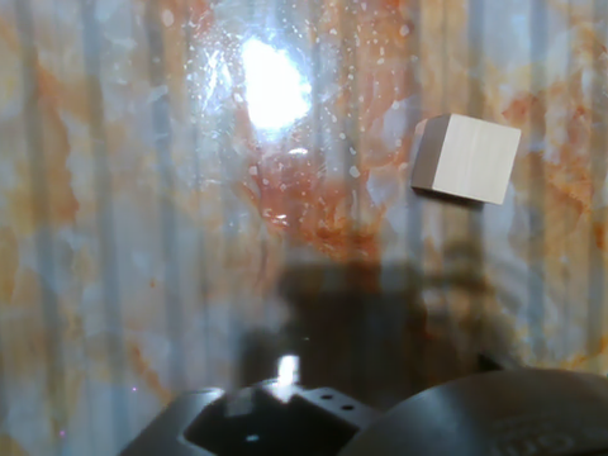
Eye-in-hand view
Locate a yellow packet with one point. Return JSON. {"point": null}
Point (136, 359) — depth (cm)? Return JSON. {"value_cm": 42.8}
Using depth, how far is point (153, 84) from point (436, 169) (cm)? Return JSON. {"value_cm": 20.6}
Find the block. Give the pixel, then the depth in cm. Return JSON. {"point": [465, 157], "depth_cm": 37.3}
